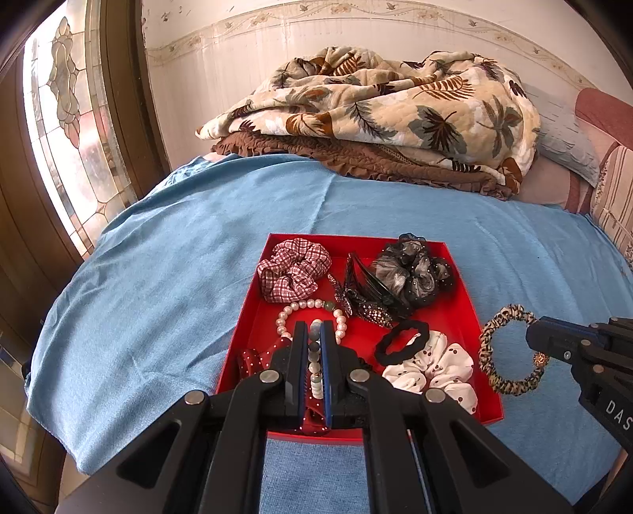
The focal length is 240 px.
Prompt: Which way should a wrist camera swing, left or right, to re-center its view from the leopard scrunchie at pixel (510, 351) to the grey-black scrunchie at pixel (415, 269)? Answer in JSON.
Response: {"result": "left"}

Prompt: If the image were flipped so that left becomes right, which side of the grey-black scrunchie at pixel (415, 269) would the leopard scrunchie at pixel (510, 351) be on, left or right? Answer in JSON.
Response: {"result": "left"}

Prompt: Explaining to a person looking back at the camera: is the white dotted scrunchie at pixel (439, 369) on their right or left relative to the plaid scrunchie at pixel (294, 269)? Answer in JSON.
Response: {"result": "left"}

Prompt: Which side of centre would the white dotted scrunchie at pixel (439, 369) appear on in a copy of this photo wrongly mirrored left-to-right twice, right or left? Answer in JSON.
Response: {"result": "right"}

